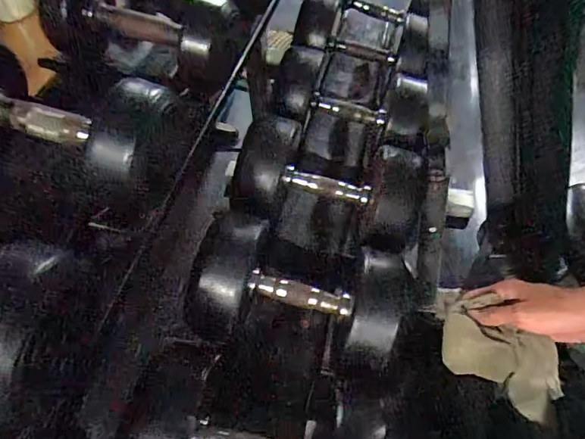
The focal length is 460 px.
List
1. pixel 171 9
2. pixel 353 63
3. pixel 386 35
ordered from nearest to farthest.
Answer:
pixel 171 9, pixel 353 63, pixel 386 35

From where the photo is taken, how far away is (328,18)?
1.27 m

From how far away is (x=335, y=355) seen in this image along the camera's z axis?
70.2 centimetres

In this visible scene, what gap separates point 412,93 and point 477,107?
846 millimetres

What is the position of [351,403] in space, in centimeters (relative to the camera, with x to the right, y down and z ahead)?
(8.9, 28.0, 69.6)

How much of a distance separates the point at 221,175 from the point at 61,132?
278 millimetres

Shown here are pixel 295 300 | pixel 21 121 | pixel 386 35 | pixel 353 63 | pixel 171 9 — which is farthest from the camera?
pixel 386 35

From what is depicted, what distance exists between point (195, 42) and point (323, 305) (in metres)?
0.39

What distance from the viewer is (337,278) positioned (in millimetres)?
808

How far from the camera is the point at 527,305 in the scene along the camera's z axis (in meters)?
0.45

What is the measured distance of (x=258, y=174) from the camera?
757mm

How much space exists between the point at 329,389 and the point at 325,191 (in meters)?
0.32

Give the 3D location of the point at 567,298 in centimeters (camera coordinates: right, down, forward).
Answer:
(25.8, 7.4, 42.9)

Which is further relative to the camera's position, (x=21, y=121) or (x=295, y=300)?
(x=295, y=300)

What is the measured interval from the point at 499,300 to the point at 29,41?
1.03 metres

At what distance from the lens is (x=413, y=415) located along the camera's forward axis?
2.269ft

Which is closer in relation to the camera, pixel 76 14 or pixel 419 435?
pixel 76 14

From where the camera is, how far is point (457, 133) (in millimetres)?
1660

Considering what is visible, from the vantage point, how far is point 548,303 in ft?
1.43

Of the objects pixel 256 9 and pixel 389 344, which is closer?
pixel 389 344

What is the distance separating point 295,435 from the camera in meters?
0.67

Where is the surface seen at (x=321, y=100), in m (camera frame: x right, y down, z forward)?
(0.058, -0.238, 0.915)

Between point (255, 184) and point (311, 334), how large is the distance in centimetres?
25.7
